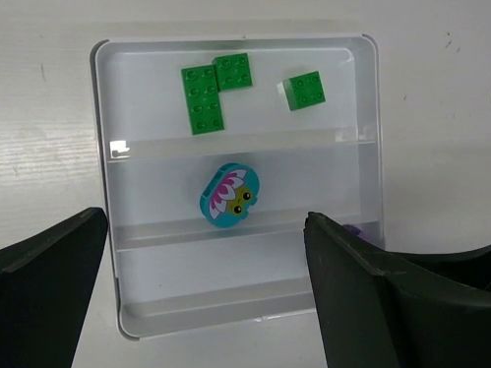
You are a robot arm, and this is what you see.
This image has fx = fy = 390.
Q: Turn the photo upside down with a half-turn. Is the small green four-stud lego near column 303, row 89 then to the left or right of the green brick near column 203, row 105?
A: left
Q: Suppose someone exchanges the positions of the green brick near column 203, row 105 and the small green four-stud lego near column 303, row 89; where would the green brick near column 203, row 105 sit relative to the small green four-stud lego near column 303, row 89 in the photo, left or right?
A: right
